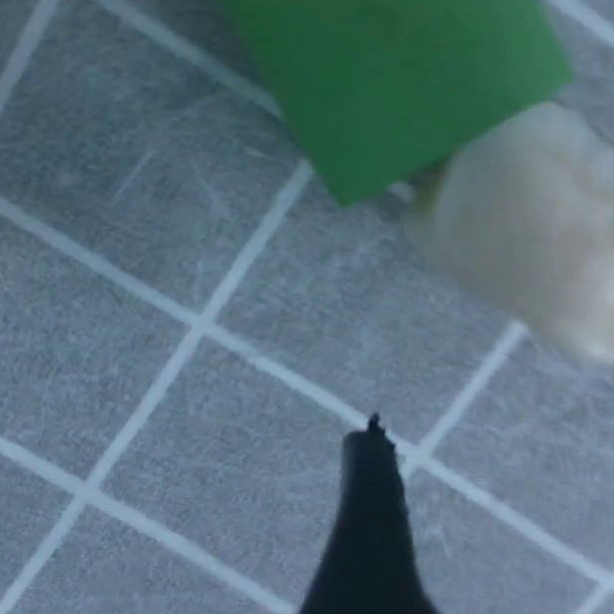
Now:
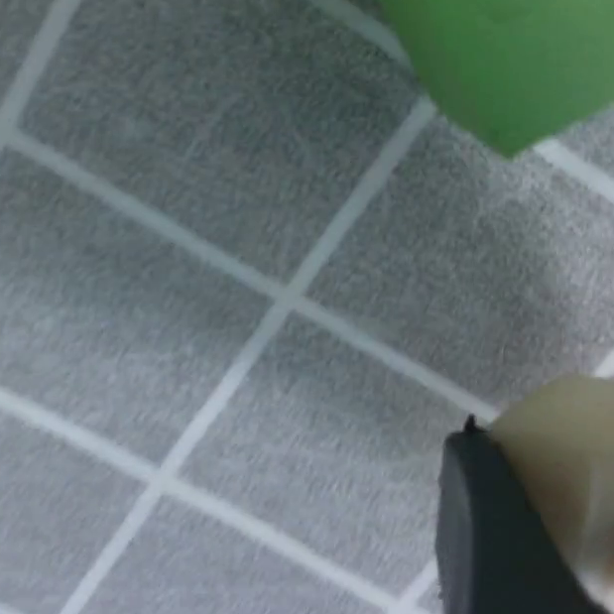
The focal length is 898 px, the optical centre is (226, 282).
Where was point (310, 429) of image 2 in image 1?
[220, 443]
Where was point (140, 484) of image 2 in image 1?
[66, 496]
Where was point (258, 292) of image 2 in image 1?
[175, 319]
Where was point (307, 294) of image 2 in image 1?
[217, 321]
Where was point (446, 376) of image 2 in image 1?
[336, 395]
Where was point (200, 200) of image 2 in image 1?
[123, 240]
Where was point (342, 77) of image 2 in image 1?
[240, 138]
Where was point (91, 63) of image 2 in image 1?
[31, 124]
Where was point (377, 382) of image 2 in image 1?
[277, 400]
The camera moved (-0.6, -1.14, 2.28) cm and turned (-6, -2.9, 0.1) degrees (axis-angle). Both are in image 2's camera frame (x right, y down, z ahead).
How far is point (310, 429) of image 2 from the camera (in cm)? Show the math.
Same point in image 1: (220, 443)
Lens distortion: small
Without the rotation = (220, 443) rotated by (6, 2.9, -0.1) degrees = (265, 347)
Shift in y = 347 - 429 = -82 px
Pixels from centre = 347 - 282 = 65 px
Depth = (focal length * move down - pixels from centre * move ahead) / shift = (898 * (-1.14) - 65 * 2.28) / (-82) = (-1023.72 - 148.2) / (-82) = -1171.92 / (-82) = 14.3 cm
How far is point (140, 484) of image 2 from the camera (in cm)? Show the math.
Same point in image 1: (66, 496)
Lens distortion: small
Without the rotation = (66, 496) rotated by (6, 2.9, -0.1) degrees = (115, 398)
Shift in y = 398 - 484 = -86 px
Pixels from centre = 398 - 282 = 116 px
Depth = (focal length * move down - pixels from centre * move ahead) / shift = (898 * (-1.14) - 116 * 2.28) / (-86) = (-1023.72 - 264.48) / (-86) = -1288.2 / (-86) = 15.0 cm
